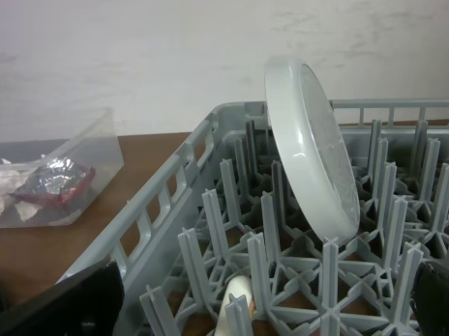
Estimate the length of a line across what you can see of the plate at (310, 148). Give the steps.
True size ≈ 15.2 cm
Edges: (281, 57), (342, 240)
Apparent size = √((342 - 281)² + (240 - 57)²) = 193 px
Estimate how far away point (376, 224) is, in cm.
33.5
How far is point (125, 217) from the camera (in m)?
0.24
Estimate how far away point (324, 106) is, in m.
0.33
